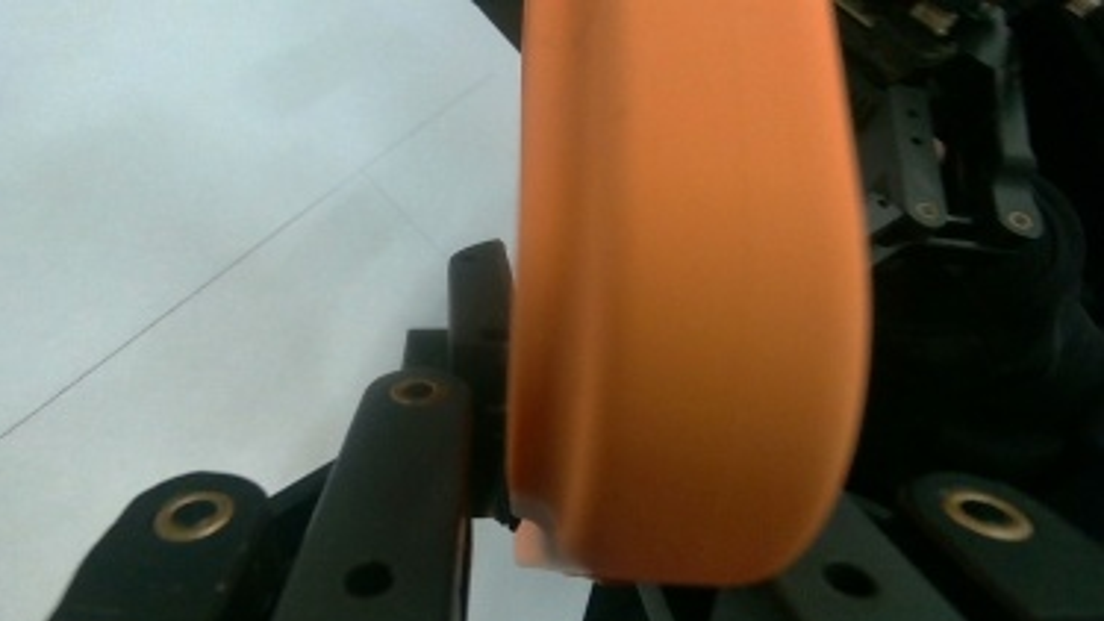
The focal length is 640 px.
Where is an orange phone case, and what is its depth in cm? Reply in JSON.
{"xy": [690, 351], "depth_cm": 4.9}
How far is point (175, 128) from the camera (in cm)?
25.2
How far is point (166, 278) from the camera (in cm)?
22.0
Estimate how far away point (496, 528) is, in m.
0.263
